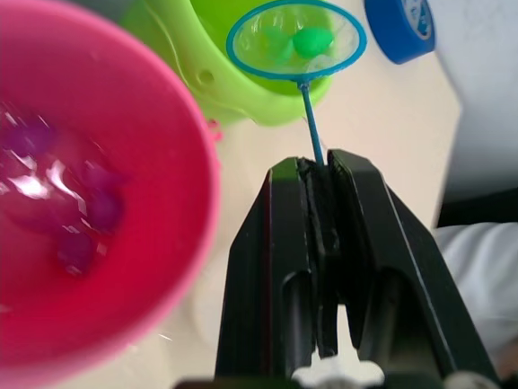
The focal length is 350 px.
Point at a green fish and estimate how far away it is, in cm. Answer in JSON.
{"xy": [311, 42], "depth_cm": 18.2}
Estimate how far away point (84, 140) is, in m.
0.172
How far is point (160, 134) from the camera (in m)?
0.154
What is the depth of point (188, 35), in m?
0.156
